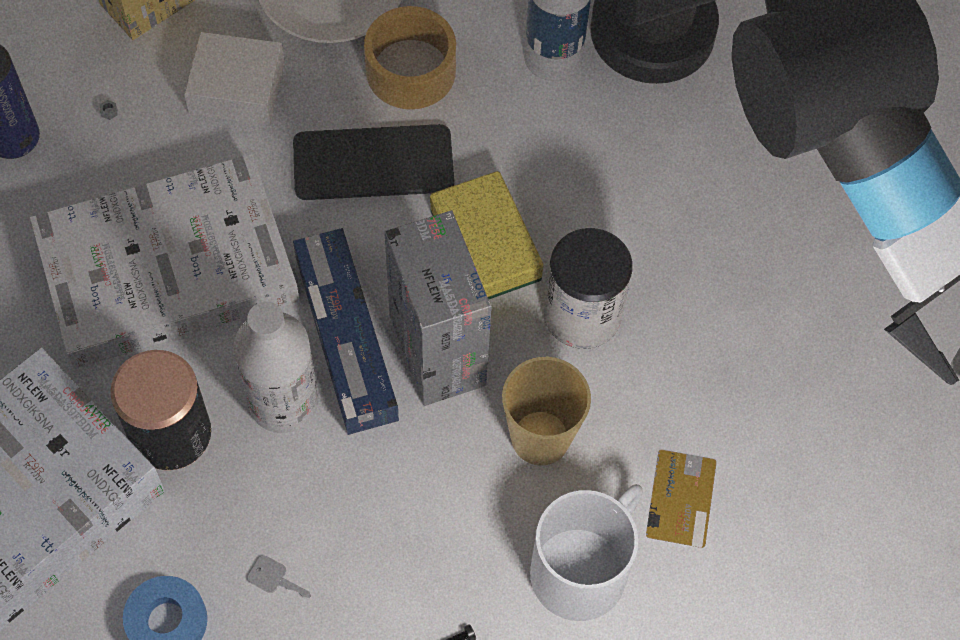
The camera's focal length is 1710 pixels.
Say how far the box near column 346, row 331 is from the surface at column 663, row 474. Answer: Looks like 0.3 meters.
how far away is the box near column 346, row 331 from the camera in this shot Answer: Roughly 1.6 meters from the viewpoint.
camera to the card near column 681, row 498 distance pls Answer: Depth: 1.5 meters.
